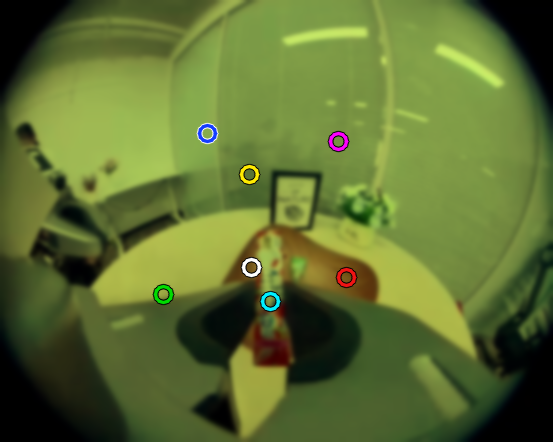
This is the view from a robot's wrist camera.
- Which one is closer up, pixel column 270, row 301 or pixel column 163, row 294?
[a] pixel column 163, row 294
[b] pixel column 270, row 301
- [b] pixel column 270, row 301
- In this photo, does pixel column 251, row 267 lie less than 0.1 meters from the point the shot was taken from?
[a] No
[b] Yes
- [a] No
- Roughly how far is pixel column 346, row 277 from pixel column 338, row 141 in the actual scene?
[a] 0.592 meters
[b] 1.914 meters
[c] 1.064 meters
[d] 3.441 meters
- [a] 0.592 meters
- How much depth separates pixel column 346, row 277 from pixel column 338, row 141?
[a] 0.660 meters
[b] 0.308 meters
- [b] 0.308 meters
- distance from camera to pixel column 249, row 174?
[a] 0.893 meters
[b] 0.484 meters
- [a] 0.893 meters
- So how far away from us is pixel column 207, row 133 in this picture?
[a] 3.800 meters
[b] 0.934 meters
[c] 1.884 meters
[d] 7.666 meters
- [b] 0.934 meters
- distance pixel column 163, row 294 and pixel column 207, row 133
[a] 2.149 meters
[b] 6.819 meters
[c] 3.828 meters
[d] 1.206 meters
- [d] 1.206 meters
